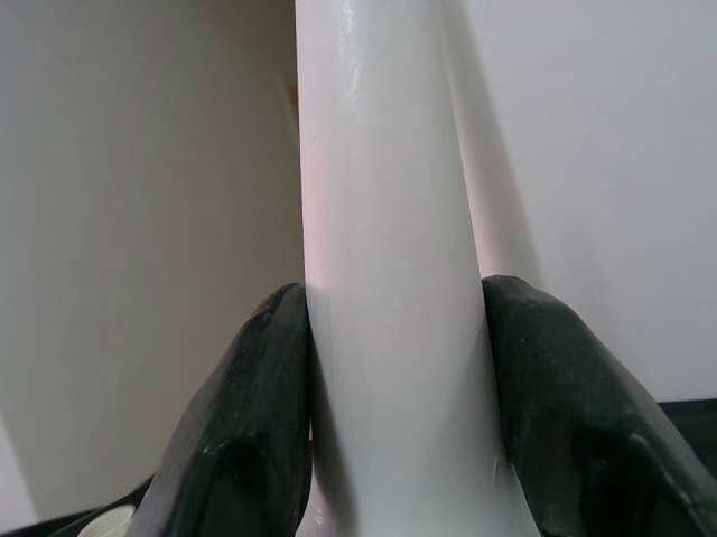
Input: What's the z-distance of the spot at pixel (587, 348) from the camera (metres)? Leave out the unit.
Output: 0.064
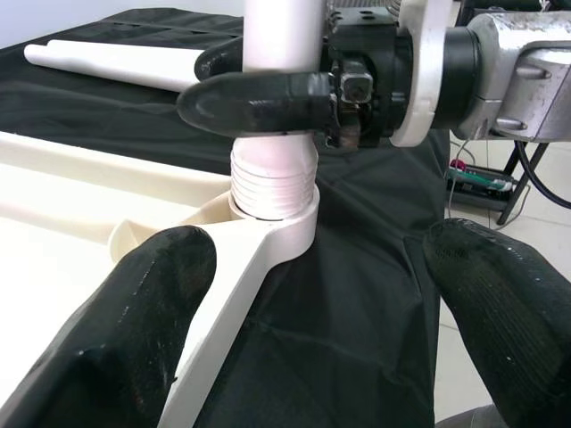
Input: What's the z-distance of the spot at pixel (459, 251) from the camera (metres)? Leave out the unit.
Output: 0.083
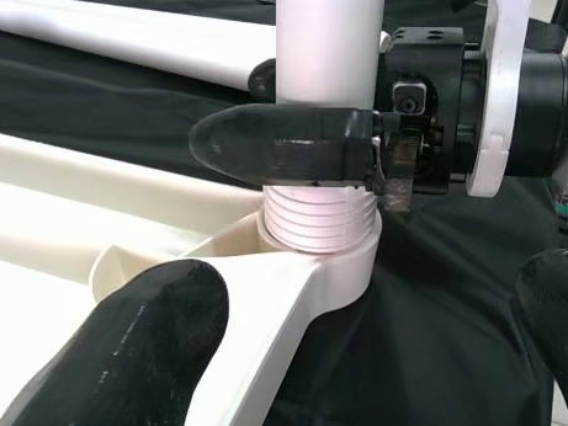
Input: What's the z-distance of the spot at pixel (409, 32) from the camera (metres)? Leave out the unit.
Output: 0.177
